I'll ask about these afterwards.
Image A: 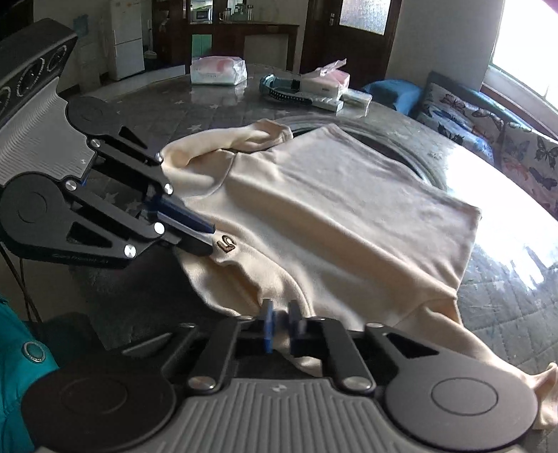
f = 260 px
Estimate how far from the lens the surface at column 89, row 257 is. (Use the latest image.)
~111 mm
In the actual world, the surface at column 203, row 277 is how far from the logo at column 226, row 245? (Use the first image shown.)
~28 mm
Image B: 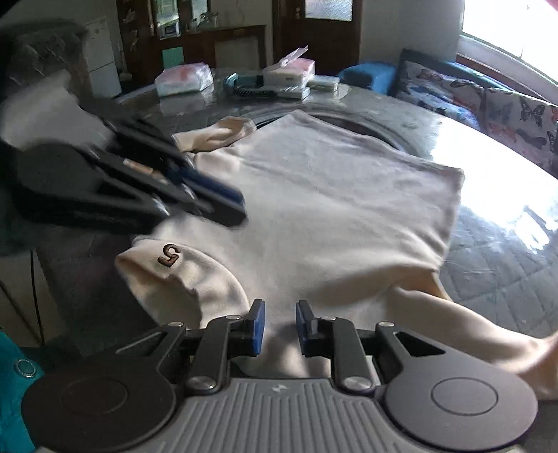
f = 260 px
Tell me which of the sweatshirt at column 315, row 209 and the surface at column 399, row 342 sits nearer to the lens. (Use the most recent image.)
the surface at column 399, row 342
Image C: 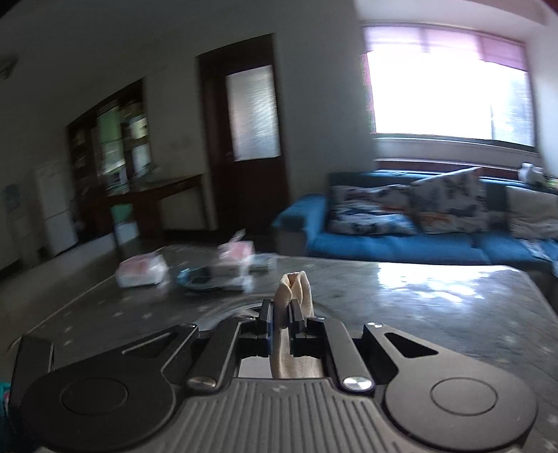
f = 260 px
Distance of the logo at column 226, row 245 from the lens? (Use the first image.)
~181 mm
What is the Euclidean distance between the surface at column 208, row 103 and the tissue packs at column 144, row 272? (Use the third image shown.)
~2326 mm
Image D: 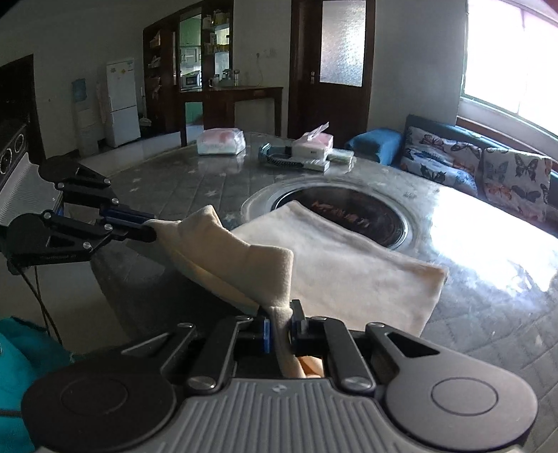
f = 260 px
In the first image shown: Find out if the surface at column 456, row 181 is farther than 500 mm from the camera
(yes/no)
no
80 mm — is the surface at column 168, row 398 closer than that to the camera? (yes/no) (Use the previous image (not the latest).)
yes
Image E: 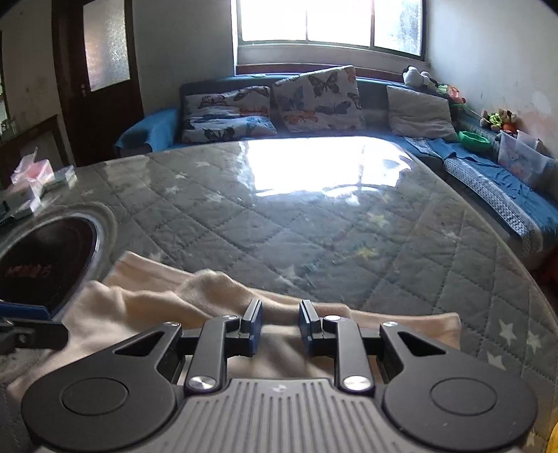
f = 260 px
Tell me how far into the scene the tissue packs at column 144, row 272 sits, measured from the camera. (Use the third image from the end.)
~624 mm
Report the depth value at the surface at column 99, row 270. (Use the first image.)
~198 mm
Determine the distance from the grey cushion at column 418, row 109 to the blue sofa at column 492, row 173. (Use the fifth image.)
~800 mm
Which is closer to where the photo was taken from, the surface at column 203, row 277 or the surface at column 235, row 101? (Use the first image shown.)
the surface at column 203, row 277
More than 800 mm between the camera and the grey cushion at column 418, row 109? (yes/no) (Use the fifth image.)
yes
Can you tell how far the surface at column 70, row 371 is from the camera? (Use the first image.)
~46 mm
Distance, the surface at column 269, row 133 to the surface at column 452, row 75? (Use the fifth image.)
~2059 mm
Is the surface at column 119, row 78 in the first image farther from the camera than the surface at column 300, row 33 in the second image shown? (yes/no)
yes
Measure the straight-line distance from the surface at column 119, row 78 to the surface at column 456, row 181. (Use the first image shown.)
~4313 mm
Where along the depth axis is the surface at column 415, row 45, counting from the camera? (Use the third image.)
~2069 mm
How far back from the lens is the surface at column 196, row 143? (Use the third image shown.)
~2575 mm
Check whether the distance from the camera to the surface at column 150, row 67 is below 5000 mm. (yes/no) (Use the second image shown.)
yes
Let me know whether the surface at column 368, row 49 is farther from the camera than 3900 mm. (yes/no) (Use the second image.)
no
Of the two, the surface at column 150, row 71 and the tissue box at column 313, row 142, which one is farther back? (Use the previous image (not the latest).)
the surface at column 150, row 71
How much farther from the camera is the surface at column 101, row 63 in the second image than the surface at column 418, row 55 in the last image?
586 mm
